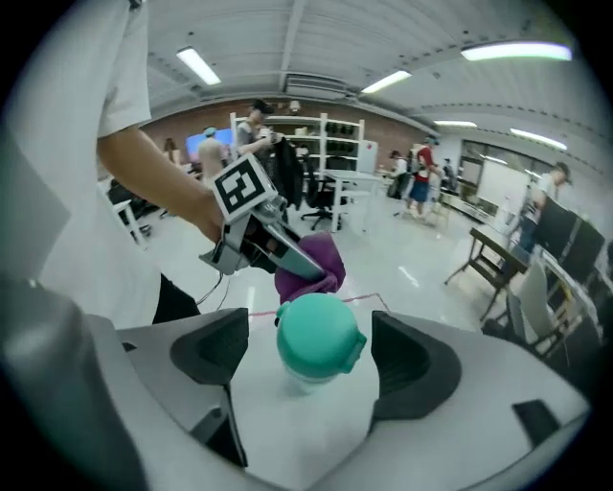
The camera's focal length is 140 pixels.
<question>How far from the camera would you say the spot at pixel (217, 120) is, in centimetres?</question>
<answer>284.7 centimetres</answer>
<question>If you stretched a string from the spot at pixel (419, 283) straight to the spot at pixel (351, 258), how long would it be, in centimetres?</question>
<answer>77.6 centimetres</answer>
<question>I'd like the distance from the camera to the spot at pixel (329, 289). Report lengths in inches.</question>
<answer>7.4 inches</answer>
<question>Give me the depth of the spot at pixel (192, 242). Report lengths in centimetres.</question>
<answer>180.5 centimetres</answer>
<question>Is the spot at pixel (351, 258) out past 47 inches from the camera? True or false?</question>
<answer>true</answer>
